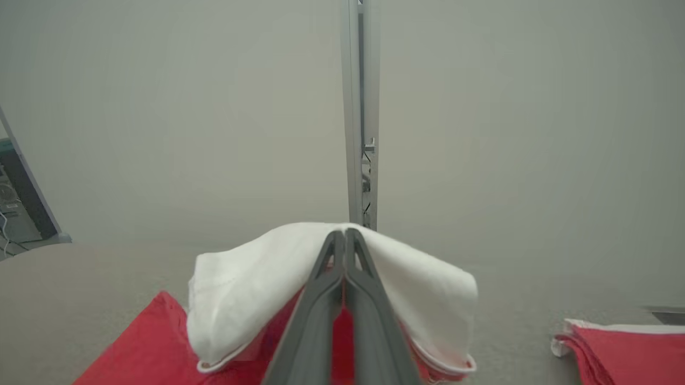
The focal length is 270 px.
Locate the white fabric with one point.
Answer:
(250,284)

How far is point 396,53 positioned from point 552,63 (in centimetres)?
29.2

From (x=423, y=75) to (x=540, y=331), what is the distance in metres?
0.473

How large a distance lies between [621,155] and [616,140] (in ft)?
0.113

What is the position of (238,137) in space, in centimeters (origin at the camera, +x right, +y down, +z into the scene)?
(-25.5, -13.4, 65.5)

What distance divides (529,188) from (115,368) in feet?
2.386

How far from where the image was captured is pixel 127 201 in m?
0.779

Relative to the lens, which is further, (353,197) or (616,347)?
(353,197)

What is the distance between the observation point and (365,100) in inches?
23.12

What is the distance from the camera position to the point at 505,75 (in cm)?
51.5

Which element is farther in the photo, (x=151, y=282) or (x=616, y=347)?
(x=151, y=282)

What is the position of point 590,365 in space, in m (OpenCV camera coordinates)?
(0.193, 0.135, 0.199)

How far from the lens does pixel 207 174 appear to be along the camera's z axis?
70.5 cm

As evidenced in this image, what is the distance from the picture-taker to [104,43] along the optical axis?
0.613m

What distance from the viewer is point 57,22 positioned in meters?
0.607

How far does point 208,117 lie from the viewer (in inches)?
25.50

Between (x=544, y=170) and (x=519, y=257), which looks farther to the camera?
(x=519, y=257)

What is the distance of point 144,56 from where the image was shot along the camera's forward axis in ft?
2.015
